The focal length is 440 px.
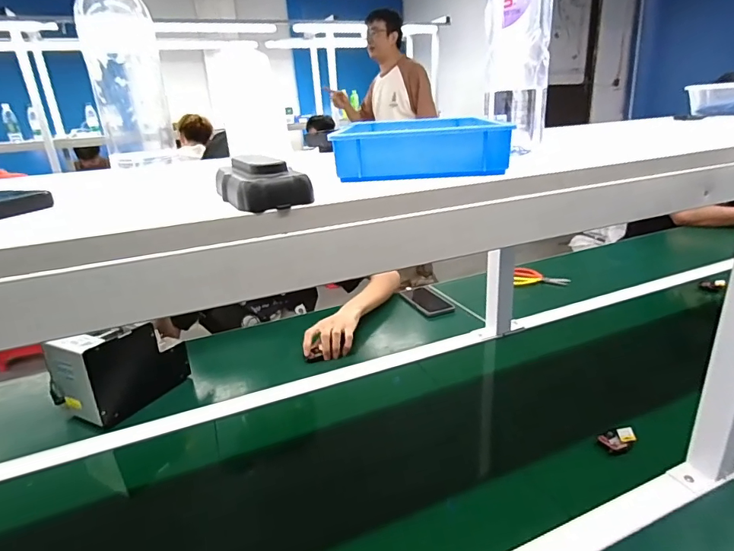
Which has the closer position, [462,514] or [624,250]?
[462,514]

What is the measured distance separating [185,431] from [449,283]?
1135mm

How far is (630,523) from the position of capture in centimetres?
50.6

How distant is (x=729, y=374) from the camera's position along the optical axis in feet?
1.698

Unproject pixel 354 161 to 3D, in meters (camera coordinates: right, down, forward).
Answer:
(-0.010, -0.091, 0.353)

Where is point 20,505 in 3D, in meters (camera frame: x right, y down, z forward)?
(-0.509, 0.337, 0.659)

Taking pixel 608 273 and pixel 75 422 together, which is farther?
pixel 608 273

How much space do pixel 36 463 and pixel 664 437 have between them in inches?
36.11

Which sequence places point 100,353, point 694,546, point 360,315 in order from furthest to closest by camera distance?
point 360,315 > point 100,353 > point 694,546

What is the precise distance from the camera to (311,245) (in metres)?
0.705

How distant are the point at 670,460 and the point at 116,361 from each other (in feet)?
2.730

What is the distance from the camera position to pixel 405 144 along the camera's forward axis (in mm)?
353

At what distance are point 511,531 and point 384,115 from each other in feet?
7.432

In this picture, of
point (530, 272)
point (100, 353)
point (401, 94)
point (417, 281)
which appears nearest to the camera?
point (100, 353)

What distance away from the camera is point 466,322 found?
40.51 inches

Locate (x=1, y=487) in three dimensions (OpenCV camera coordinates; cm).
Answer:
(-52.3, 30.3, 64.3)

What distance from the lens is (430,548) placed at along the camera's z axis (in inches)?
19.70

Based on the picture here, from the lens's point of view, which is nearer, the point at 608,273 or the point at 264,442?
the point at 264,442

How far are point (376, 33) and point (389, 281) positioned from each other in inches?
67.31

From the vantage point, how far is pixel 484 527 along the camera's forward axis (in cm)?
51.4

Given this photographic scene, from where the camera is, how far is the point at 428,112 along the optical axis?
2.374 meters

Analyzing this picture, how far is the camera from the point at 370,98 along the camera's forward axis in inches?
99.72

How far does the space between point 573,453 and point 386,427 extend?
19.67 inches
